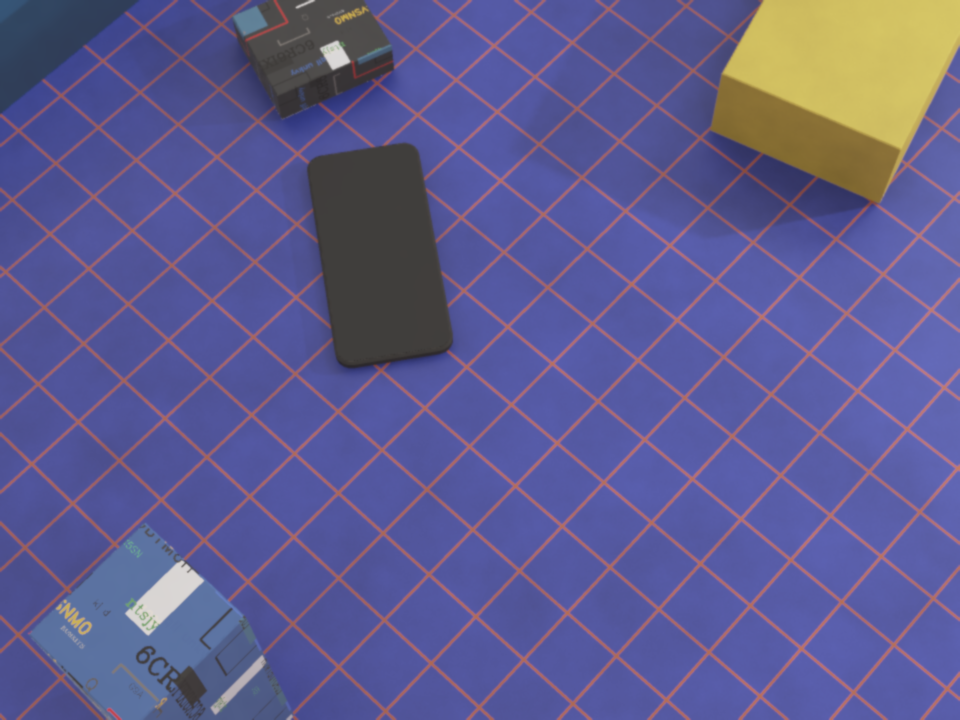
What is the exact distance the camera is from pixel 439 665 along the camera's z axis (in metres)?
0.967

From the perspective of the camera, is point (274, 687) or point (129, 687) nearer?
point (129, 687)

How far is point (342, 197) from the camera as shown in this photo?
1088 millimetres

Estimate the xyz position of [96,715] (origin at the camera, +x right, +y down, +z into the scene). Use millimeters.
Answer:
(-216, 200, 958)

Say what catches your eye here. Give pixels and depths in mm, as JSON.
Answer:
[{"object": "box", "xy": [312, 49], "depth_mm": 1111}]

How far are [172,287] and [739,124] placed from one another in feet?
1.234

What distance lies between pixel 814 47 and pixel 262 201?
14.30 inches

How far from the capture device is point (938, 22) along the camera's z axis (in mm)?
1068

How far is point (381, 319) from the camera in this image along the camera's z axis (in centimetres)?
105.1

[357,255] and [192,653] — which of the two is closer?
[192,653]

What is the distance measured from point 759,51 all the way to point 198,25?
0.380 metres

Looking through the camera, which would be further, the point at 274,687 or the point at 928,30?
the point at 928,30

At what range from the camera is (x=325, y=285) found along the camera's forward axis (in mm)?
1063

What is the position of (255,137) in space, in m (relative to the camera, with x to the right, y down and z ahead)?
(-0.148, -0.146, 1.118)

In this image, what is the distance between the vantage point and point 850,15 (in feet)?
3.516

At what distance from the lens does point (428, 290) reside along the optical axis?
1059 mm

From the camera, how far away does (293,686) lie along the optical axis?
37.93 inches

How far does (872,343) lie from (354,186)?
34.1cm
